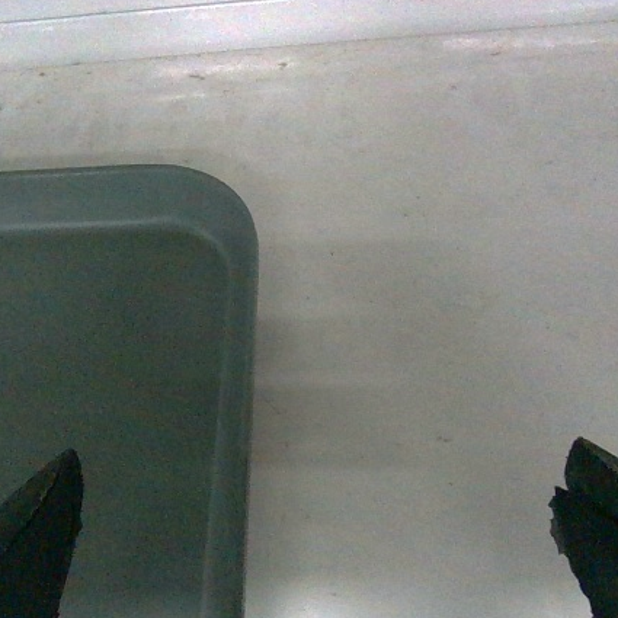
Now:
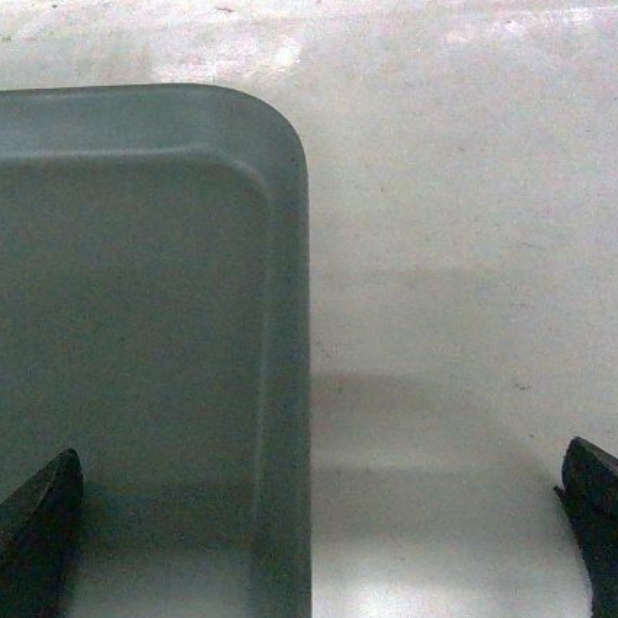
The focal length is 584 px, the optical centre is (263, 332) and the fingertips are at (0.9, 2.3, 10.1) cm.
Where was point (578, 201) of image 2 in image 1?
[508, 261]
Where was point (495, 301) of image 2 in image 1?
[430, 361]
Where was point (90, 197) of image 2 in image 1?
[70, 264]
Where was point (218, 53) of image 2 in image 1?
[190, 120]
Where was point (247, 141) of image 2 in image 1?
[209, 215]
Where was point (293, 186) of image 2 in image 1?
[247, 256]
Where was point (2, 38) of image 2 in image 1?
out of view
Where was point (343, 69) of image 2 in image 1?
[303, 135]
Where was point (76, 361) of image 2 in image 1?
[58, 410]
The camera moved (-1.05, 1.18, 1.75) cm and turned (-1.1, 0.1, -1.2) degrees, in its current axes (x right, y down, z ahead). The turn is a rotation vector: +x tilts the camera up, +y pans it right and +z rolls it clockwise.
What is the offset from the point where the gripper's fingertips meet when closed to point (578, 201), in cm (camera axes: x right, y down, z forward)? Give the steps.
Same point in image 1: (508, 261)
Lens distortion: small
Corrected for the turn = (508, 261) rotated by (1.1, -0.1, 1.2) degrees = (509, 255)
Shift in x = 509 − 578 = -69 px
Pixels from centre = 509 − 263 = 246 px
Depth = (focal length × move right − pixels from centre × move ahead) ÷ shift = (584 × (-1.05) − 246 × 1.75) ÷ (-69) = (-613.2 − 430.5) ÷ (-69) = -1043.7 ÷ (-69) = 15.1 cm
Right of the camera = (x − centre x) × depth ÷ focal length = (578 − 263) × 15.1 ÷ 584 = 8.1 cm
Down from the camera = (y − centre y) × depth ÷ focal length = (201 − 332) × 15.1 ÷ 584 = -3.4 cm
Offset = (right, down, depth) − fingertips = (8.1, -3.4, 15.1) − (0.9, 2.3, 10.1) = (7.2, -5.7, 5.0) cm
Is that point where the fingertips would close? no
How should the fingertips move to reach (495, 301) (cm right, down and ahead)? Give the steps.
Same point in image 1: (430, 361)
Lens distortion: small
Corrected for the turn = (430, 361) rotated by (1.1, -0.1, 1.2) degrees = (428, 353)
Shift in x = 428 − 495 = -67 px
Pixels from centre = 428 − 263 = 165 px
Depth = (focal length × move right − pixels from centre × move ahead) ÷ shift = (584 × (-1.05) − 165 × 1.75) ÷ (-67) = (-613.2 − 288.75) ÷ (-67) = -901.95 ÷ (-67) = 13.5 cm
Right of the camera = (x − centre x) × depth ÷ focal length = (495 − 263) × 13.5 ÷ 584 = 5.4 cm
Down from the camera = (y − centre y) × depth ÷ focal length = (301 − 332) × 13.5 ÷ 584 = -0.7 cm
Offset = (right, down, depth) − fingertips = (5.4, -0.7, 13.5) − (0.9, 2.3, 10.1) = (4.5, -3.0, 3.4) cm
Is that point where the fingertips would close? no
